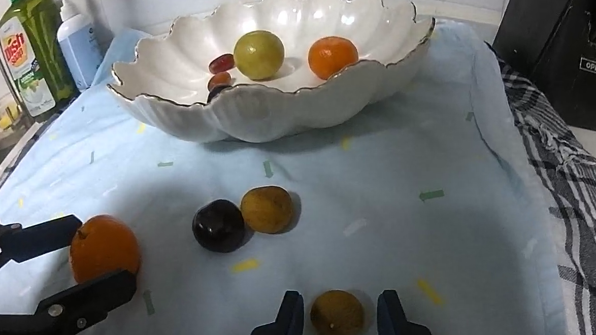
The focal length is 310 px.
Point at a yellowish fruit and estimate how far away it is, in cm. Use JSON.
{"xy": [266, 207], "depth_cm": 15.3}
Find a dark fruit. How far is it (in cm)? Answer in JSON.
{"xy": [218, 226], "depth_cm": 14.8}
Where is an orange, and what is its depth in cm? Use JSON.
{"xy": [331, 54], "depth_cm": 24.0}
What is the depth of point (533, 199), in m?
0.16
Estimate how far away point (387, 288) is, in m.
0.14
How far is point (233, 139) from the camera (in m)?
0.20
